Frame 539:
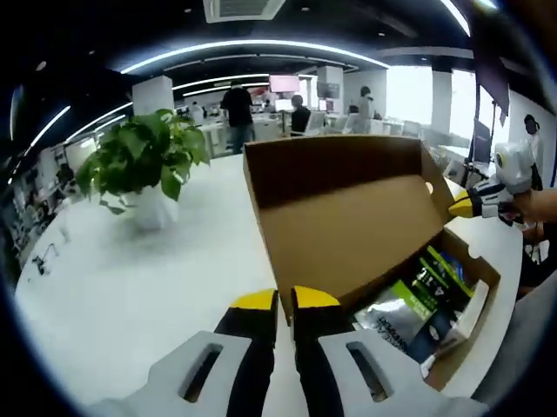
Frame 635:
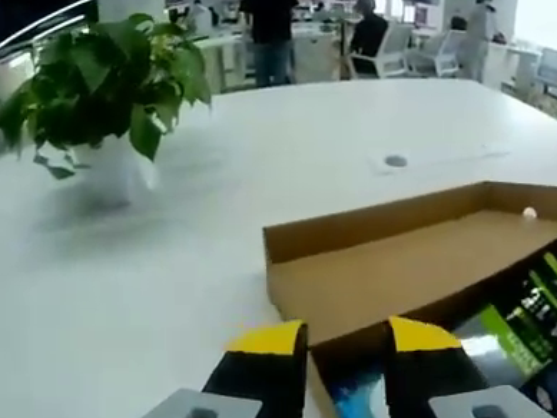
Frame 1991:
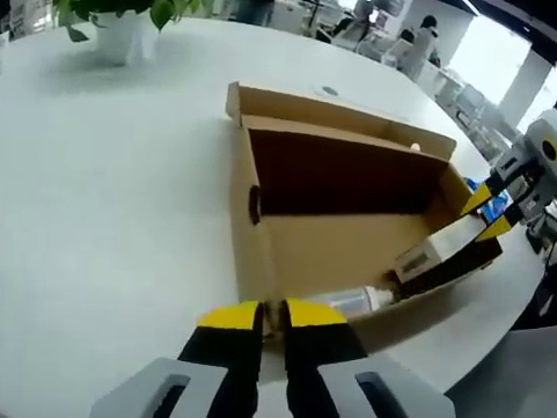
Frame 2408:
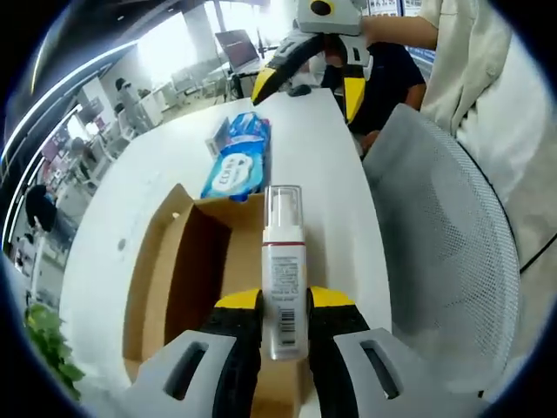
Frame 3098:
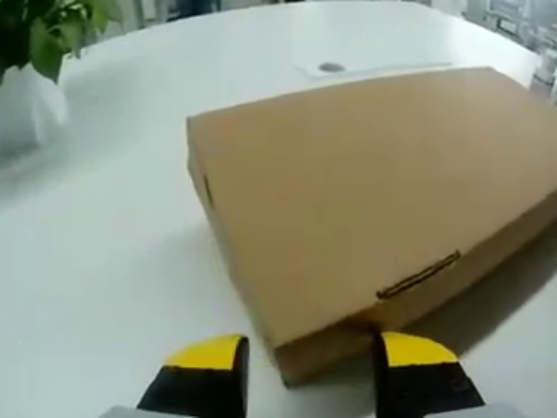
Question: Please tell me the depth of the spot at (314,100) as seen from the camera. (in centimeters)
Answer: 19.4 centimeters

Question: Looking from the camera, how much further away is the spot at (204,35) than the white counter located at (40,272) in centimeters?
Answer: 41.8 centimeters

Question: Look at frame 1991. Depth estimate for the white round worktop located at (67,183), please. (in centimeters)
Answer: 19.8 centimeters

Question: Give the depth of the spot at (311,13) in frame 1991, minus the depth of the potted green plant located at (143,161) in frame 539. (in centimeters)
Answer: 236.5 centimeters

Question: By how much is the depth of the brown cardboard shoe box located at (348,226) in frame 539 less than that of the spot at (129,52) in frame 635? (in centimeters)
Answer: 9.3 centimeters

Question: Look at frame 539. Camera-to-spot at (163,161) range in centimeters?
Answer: 32.5 centimeters

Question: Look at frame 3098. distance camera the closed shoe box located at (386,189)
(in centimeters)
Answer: 13.8 centimeters

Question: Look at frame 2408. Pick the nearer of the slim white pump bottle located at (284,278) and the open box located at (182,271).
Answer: the slim white pump bottle

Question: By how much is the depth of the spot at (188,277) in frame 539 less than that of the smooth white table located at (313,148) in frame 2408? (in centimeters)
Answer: 13.2 centimeters

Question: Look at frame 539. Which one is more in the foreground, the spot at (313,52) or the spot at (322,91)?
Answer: the spot at (322,91)

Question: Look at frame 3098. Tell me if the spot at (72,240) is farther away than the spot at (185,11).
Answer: no

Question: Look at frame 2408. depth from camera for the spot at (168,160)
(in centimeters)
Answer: 51.2 centimeters

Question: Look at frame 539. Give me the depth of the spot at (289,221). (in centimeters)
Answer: 21.8 centimeters

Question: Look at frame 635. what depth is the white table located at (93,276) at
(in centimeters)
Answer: 35.0 centimeters

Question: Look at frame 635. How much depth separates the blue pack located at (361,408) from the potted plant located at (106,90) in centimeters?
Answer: 16.1 centimeters

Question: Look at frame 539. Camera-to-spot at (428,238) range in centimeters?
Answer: 21.5 centimeters

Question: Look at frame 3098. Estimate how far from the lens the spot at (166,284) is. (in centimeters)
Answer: 21.8 centimeters

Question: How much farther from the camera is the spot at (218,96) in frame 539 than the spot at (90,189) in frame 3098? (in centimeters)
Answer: 493.7 centimeters

